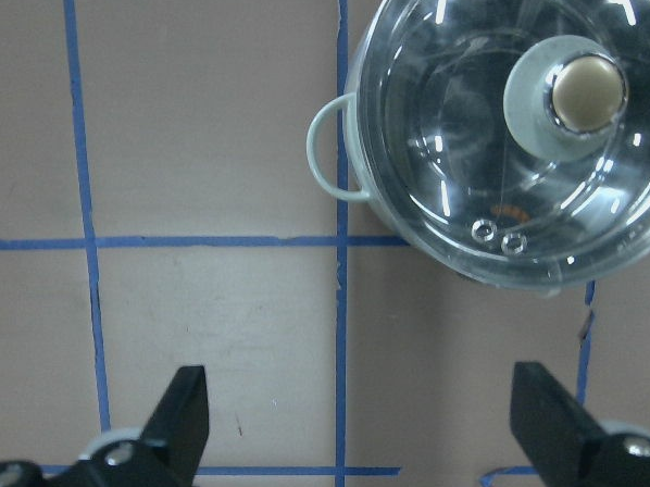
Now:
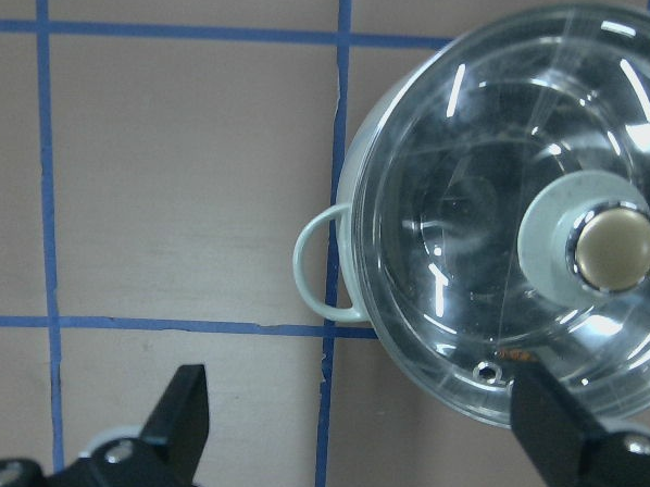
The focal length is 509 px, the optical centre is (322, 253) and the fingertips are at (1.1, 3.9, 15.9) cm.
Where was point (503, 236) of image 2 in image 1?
[497, 133]
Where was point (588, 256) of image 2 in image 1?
[563, 102]
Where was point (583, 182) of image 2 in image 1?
[557, 45]
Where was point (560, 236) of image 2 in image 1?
[538, 92]
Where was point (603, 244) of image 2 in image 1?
[574, 88]
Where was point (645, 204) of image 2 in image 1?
[610, 58]
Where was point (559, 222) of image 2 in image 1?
[536, 80]
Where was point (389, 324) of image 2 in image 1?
[394, 198]
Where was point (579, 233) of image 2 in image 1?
[553, 84]
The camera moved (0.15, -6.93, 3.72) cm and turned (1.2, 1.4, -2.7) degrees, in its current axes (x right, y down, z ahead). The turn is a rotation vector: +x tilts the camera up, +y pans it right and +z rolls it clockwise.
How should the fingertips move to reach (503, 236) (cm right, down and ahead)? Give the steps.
In image 1: (497, 133)
Lens distortion: small
Corrected for the turn = (497, 133) rotated by (-1.2, -1.4, 2.7) degrees = (488, 153)
Disparity in y = 153 − 236 = -83 px
Pixels from centre = 153 − 253 = -100 px
Depth = (focal length × move down − pixels from centre × move ahead) ÷ disparity = (509 × (-6.93) − (-100) × 3.72) ÷ (-83) = (-3527.37 − (-372)) ÷ (-83) = -3155.37 ÷ (-83) = 38.0 cm
Right of the camera = (x − centre x) × depth ÷ focal length = (503 − 322) × 38.0 ÷ 509 = 13.5 cm
Down from the camera = (y − centre y) × depth ÷ focal length = (236 − 253) × 38.0 ÷ 509 = -1.3 cm
From the fingertips = (right, down, depth) − fingertips = (13.5, -1.3, 38.0) − (1.1, 3.9, 15.9) = (12.4, -5.2, 22.1) cm
If I closed now, would that point be between the fingertips? no
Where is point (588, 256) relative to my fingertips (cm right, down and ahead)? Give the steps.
In image 1: (563, 102)
Lens distortion: small
Corrected for the turn = (563, 102) rotated by (-1.2, -1.4, 2.7) degrees = (553, 126)
Disparity in y = 126 − 256 = -130 px
Pixels from centre = 126 − 253 = -127 px
Depth = (focal length × move down − pixels from centre × move ahead) ÷ disparity = (509 × (-6.93) − (-127) × 3.72) ÷ (-130) = (-3527.37 − (-472.44)) ÷ (-130) = -3054.93 ÷ (-130) = 23.5 cm
Right of the camera = (x − centre x) × depth ÷ focal length = (588 − 322) × 23.5 ÷ 509 = 12.3 cm
Down from the camera = (y − centre y) × depth ÷ focal length = (256 − 253) × 23.5 ÷ 509 = 0.1 cm
From the fingertips = (right, down, depth) − fingertips = (12.3, 0.1, 23.5) − (1.1, 3.9, 15.9) = (11.2, -3.8, 7.6) cm
If I closed now, would that point be between the fingertips? no
